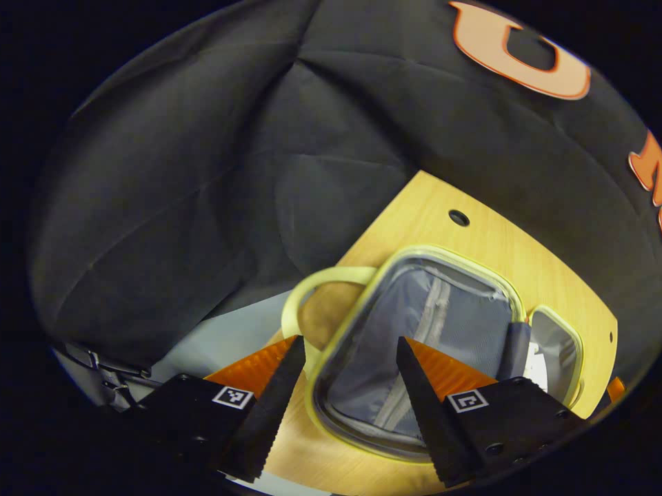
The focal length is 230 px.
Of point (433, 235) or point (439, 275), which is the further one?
point (433, 235)

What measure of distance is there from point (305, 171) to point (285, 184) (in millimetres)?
73

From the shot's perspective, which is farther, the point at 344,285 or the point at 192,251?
the point at 192,251

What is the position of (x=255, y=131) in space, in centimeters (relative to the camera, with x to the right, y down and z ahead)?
(-20.2, -33.9, 47.1)

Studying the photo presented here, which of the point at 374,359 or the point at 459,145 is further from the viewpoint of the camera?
the point at 459,145

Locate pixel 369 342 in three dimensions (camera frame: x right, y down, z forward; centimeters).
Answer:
(3.8, 11.2, 20.7)

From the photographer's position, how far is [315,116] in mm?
449

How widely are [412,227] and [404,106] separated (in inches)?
11.93

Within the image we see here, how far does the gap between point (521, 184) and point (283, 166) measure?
59.6 centimetres

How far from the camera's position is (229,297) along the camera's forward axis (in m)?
0.818

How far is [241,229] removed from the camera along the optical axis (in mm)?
634

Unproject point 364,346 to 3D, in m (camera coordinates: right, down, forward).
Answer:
(0.032, 0.114, 0.203)

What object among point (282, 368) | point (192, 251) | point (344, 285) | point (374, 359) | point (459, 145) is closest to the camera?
point (282, 368)

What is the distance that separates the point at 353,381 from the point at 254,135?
1.987 feet

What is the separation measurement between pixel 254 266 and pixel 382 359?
2.145 feet

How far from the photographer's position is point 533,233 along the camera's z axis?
0.395 m

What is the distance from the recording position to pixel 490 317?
227 millimetres

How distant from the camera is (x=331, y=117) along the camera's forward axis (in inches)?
17.53

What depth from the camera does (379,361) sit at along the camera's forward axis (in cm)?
19.4

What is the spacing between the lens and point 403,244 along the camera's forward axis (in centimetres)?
35.1

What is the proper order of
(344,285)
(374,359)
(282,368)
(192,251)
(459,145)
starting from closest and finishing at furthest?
(282,368)
(374,359)
(344,285)
(459,145)
(192,251)

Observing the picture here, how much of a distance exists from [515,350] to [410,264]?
0.201m

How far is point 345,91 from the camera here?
385 mm
